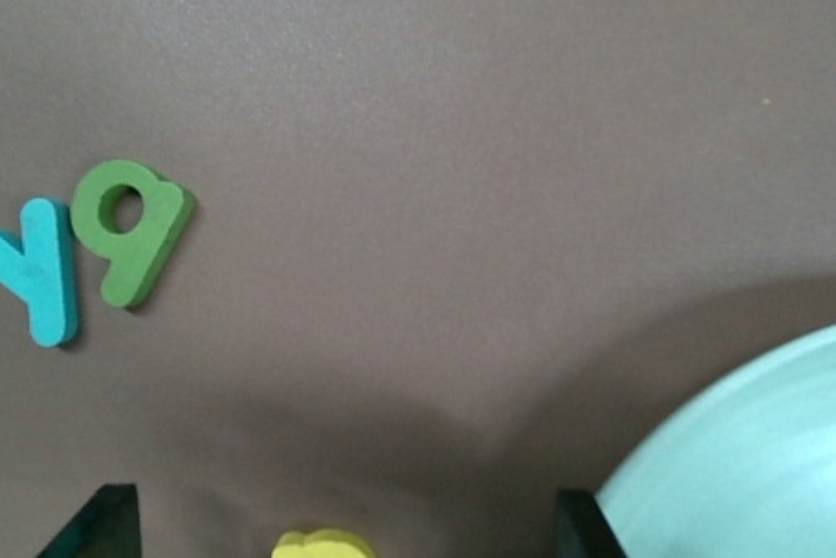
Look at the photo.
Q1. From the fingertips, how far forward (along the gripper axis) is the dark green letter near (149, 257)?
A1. about 10 millimetres

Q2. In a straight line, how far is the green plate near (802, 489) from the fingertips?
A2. about 106 millimetres

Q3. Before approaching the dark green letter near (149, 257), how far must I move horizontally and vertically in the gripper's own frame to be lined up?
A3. 48 millimetres left and 57 millimetres up

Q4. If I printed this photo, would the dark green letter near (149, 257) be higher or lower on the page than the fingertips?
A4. higher

